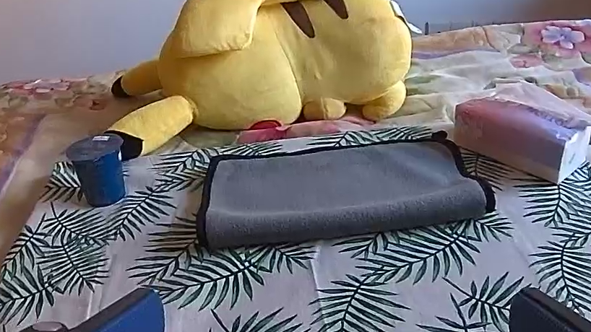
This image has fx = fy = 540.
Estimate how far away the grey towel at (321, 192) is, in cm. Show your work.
Actual size ≈ 28.7 cm
Endpoints: (201, 204), (474, 177)
Size in pixels = √((474 - 201)² + (204 - 177)²) = 274 px
Distance from the camera = focal length · actual size / size in pixels = 540 · 28.7 / 274 = 56.6 cm
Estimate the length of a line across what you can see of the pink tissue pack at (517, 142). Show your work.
Actual size ≈ 8.1 cm
Endpoints: (511, 166), (529, 102)
Size in pixels = √((529 - 511)² + (166 - 102)²) = 66 px
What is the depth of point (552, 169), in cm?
58.8
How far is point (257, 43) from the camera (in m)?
0.756
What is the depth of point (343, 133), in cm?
72.3
